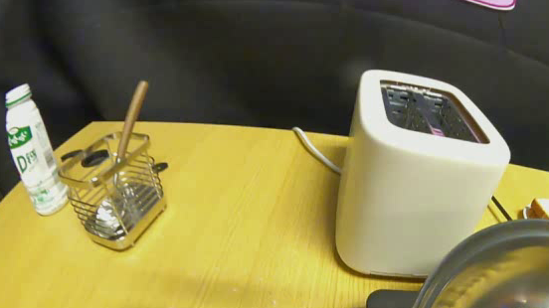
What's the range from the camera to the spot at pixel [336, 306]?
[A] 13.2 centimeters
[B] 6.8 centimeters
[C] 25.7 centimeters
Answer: C
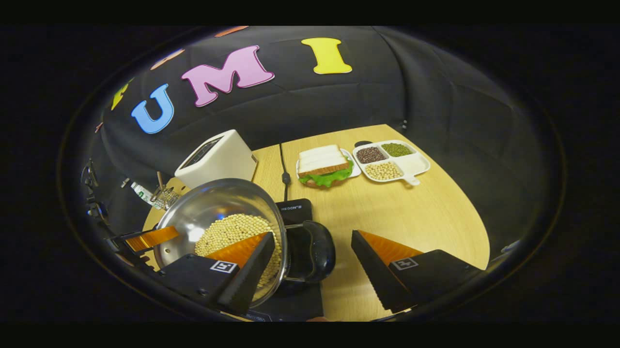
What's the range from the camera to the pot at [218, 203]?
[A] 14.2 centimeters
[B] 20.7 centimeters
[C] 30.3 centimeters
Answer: B
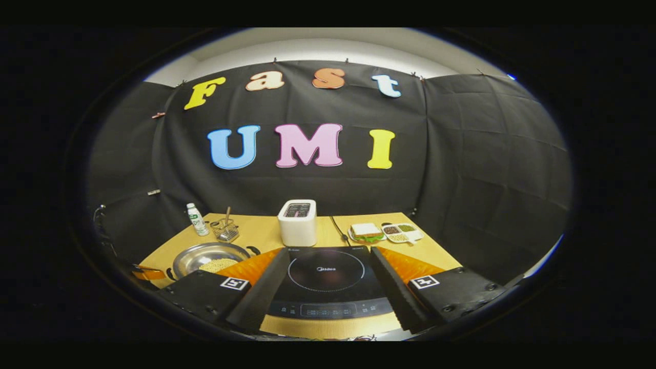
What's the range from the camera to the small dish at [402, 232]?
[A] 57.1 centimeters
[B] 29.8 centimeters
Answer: A
